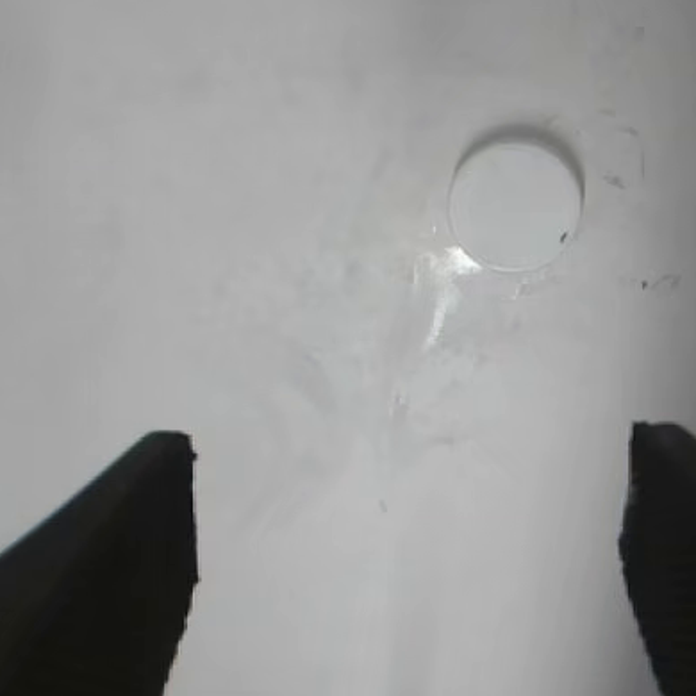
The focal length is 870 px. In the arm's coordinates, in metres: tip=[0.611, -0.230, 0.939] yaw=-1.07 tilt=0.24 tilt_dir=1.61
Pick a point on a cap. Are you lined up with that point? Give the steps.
Cap: pixel (516, 207)
Going straight down, the gripper lands at: (508, 243)
Error right in the picture ~ 0.001 m
Error up in the picture ~ 0.011 m
Picture right, in the arm's axes = (cos(yaw), sin(yaw)) = (cos(-1.07), sin(-1.07)) = (0.480, -0.877)
Picture up, in the arm's axes = (-sin(yaw), cos(yaw)) = (0.877, 0.480)
Move = error right * picture right + error up * picture up = 0.001 * (0.480, -0.877) + 0.011 * (0.877, 0.480) = (0.010, 0.004) m
Target = tip + move = (0.611, -0.230) + (0.010, 0.004) = (0.621, -0.226) m
Length of the move = sqrt(0.010**2 + 0.004**2) = 0.011 m
Lined up (within 0.02 m)? 0.011 < 0.02, so yes
